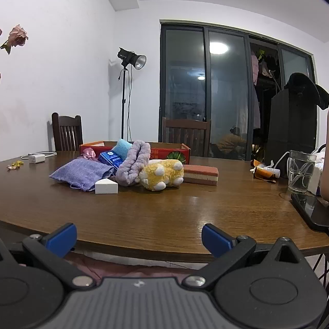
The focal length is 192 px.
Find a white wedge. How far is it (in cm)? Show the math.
Pixel: (106, 187)
Edge pixels: (94, 186), (118, 185)
Span in the image = sqrt((118 - 94)**2 + (186 - 185)**2) = 24 px
True span ~ 4.4 cm
Distance from the camera = focal length * true span / span in the image = 192 * 4.4 / 24 = 35.2 cm
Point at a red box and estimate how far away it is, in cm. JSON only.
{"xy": [165, 152], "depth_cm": 52.6}
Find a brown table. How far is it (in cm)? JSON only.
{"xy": [191, 213], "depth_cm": 28.7}
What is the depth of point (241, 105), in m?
2.052
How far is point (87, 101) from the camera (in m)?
1.612
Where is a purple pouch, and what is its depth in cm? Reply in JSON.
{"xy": [84, 173], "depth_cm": 40.2}
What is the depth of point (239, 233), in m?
0.222
